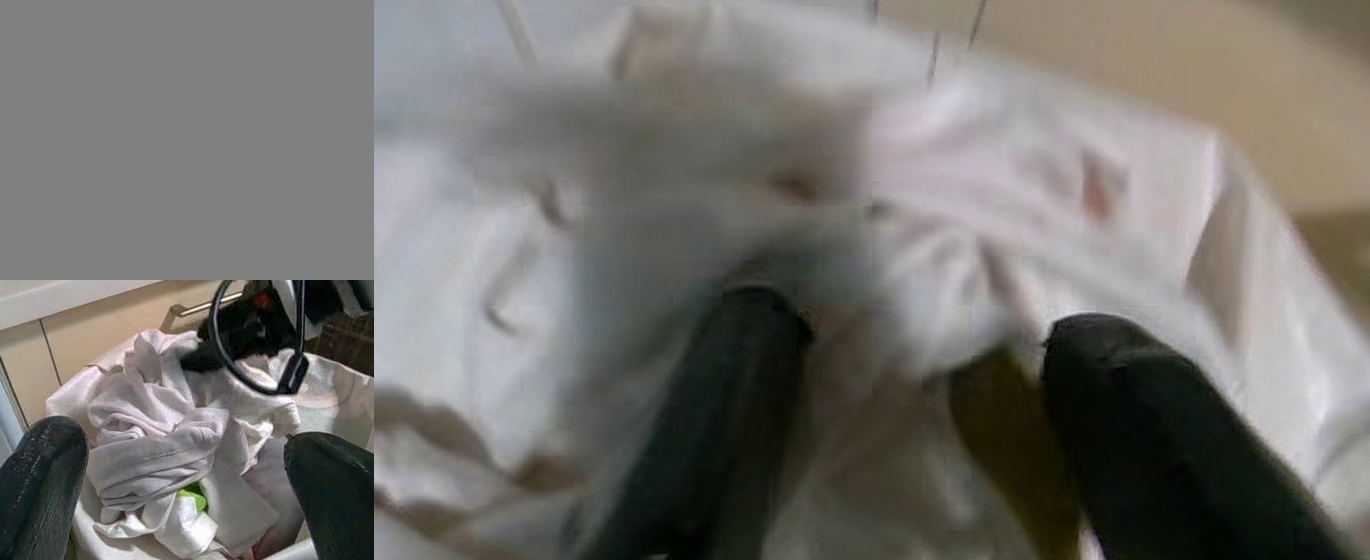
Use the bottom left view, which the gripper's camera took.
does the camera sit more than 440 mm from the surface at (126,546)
no
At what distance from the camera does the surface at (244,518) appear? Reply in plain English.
Looks like 340 mm.
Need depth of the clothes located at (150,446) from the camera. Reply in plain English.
Maybe 308 mm.
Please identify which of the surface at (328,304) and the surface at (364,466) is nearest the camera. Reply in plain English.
Looks like the surface at (364,466).
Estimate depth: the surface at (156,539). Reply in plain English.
304 mm or so.
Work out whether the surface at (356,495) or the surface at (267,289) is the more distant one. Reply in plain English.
That would be the surface at (267,289).
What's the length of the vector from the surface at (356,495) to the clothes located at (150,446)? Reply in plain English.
About 242 mm, straight-line.
